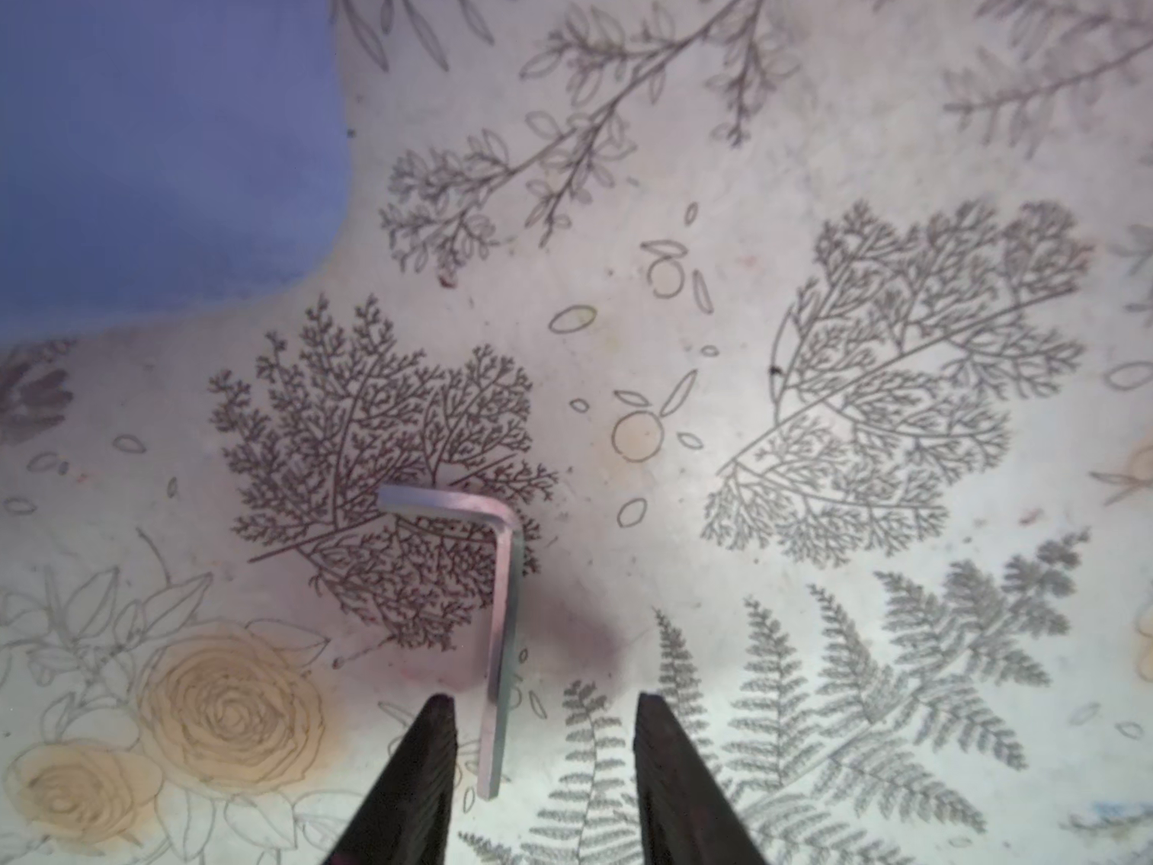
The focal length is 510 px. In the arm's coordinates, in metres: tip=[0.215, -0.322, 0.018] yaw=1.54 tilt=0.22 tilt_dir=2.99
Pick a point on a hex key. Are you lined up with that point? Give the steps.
Hex key: at (505, 623)
Going straight down, the gripper lands at: (540, 681)
Gap right in the image: about -0.006 m
Gap up in the image: about 0.014 m
Image right, in the arm's axes = (cos(yaw), sin(yaw)) = (cos(1.54), sin(1.54)) = (0.031, 1.000)
Image up, in the arm's axes = (-sin(yaw), cos(yaw)) = (-1.000, 0.031)
Move = gap right * image right + gap up * image up = -0.006 * (0.031, 1.000) + 0.014 * (-1.000, 0.031) = (-0.014, -0.006) m
Target = tip + move = (0.215, -0.322) + (-0.014, -0.006) = (0.201, -0.328) m
Distance to move = sqrt((-0.014)^2 + (-0.006)^2) = 0.015 m
Lined up (within 0.02 m)? 0.015 < 0.02, so yes
